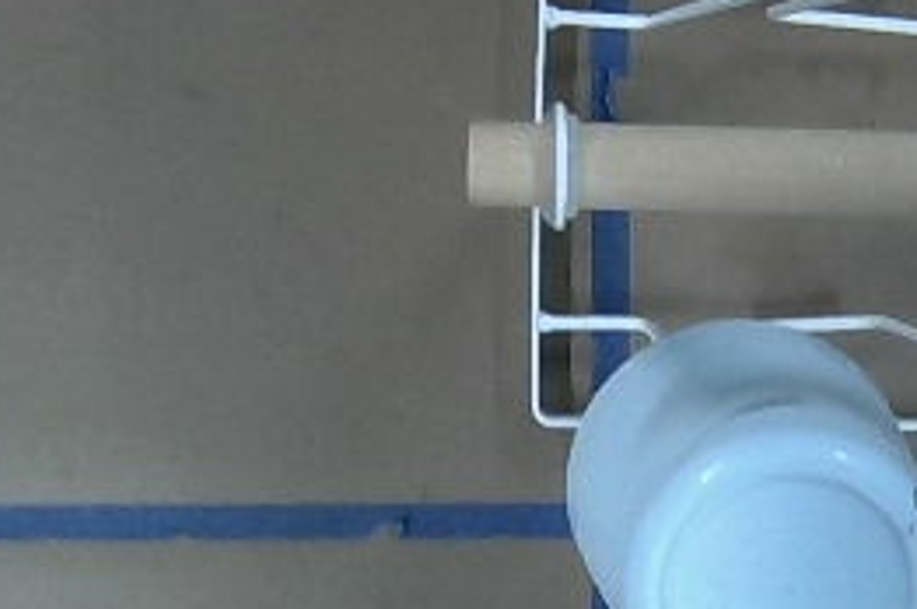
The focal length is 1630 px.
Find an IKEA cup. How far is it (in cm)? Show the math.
Position in the image: (757, 533)
Opposite edges: (611, 604), (908, 455)
Span in pixels = √((908 − 611)² + (604 − 455)²) = 332 px
Physical span ≈ 6.0 cm
Distance = focal length × physical span / span in pixels = 1630 × 6.0 / 332 = 29.5 cm
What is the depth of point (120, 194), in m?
0.429
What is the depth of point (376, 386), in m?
0.438
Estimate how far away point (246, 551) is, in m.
0.444
